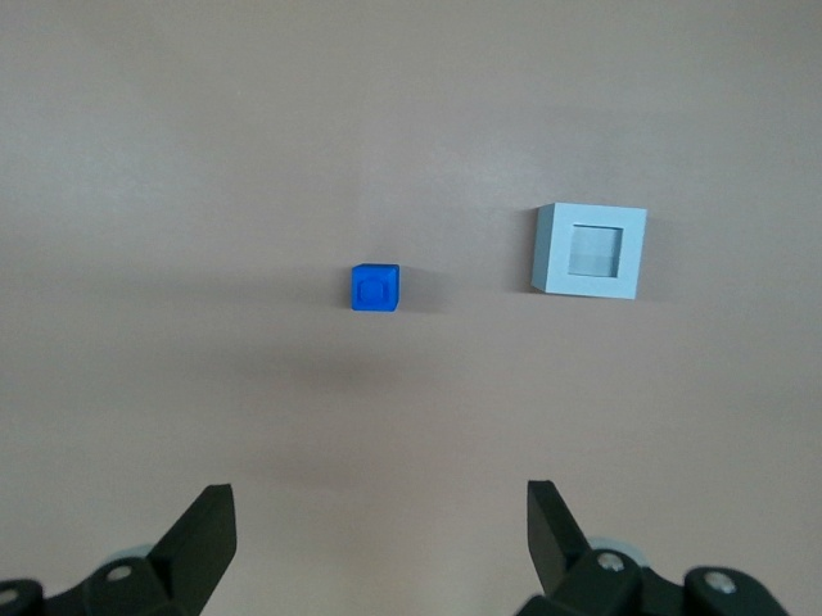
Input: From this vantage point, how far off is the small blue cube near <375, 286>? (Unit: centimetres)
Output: 50.8 centimeters or so.
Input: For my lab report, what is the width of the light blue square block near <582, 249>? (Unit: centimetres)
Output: My estimate is 10.4 centimeters.
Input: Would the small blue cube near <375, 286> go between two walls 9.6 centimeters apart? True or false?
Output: True
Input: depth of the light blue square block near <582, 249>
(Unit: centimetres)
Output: Around 50.0 centimeters.
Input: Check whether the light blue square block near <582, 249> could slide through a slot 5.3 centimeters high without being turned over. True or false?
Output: False
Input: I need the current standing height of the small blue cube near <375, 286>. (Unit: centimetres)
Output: I'd say 7.5 centimeters.
